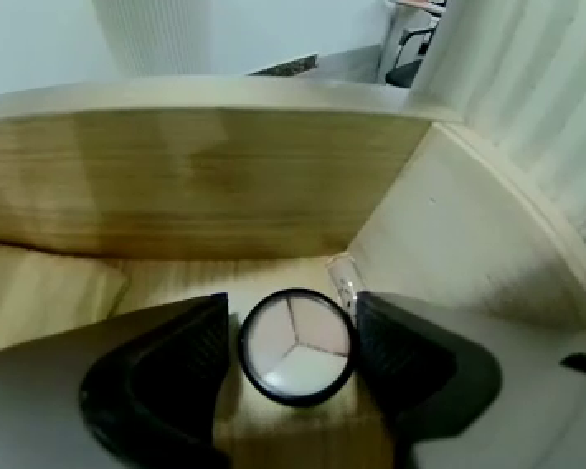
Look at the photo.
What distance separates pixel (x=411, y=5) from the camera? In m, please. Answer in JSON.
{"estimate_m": 0.989}

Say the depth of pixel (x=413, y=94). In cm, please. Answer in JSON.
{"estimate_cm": 6.9}

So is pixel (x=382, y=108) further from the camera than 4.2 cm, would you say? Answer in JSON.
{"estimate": true}

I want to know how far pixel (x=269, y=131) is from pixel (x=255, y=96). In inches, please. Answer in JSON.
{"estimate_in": 0.4}

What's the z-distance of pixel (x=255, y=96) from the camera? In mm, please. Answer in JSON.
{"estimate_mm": 56}

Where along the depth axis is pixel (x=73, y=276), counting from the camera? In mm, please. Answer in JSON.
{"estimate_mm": 105}

